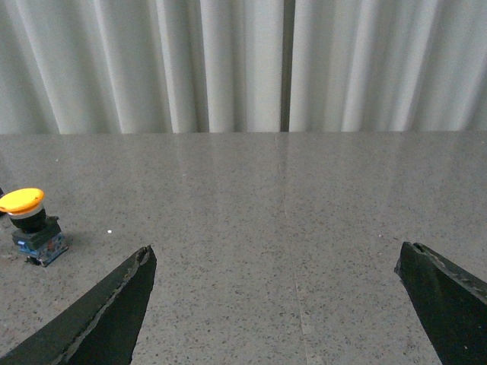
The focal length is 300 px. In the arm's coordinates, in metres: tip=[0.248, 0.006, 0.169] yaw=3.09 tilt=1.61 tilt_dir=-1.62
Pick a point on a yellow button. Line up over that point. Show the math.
Yellow button: at (19, 201)
Where the gripper would land: below the picture
Error right in the picture ≈ -0.228 m
Error up in the picture ≈ 0.171 m
Picture right, in the arm's axes = (cos(yaw), sin(yaw)) = (cos(3.09), sin(3.09)) = (-0.999, 0.052)
Picture up, in the arm's axes = (-sin(yaw), cos(yaw)) = (-0.052, -0.999)
Move = error right × picture right + error up × picture up = -0.228 × (-0.999, 0.052) + 0.171 × (-0.052, -0.999) = (0.219, -0.183) m
New position = tip + move = (0.248, 0.006) + (0.219, -0.183) = (0.467, -0.177) m
Distance to move = √(0.219² + (-0.183)²) = 0.285 m
Lined up already (within 0.02 m)? 0.285 ≥ 0.02, so no
